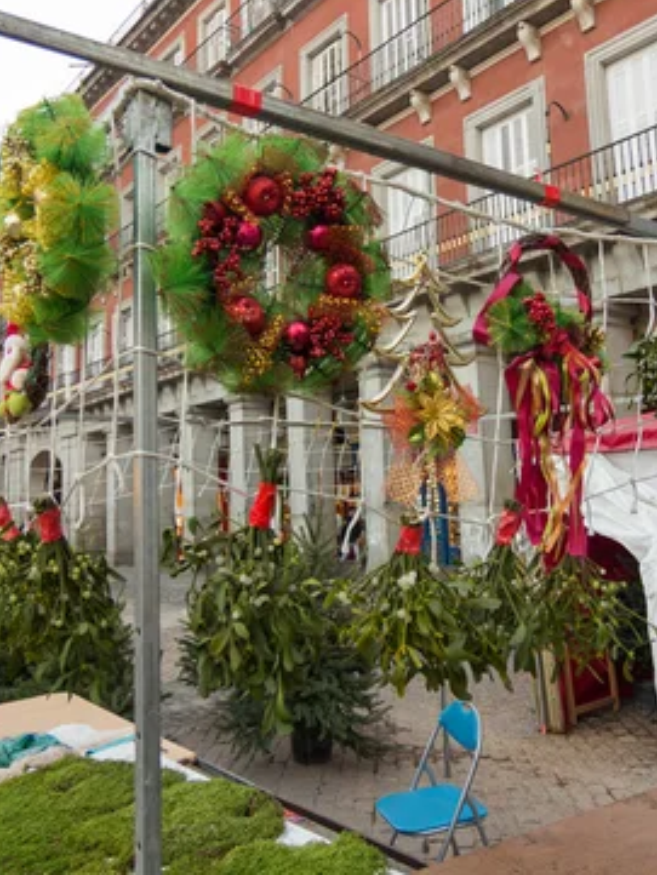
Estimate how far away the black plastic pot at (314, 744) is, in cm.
658.2
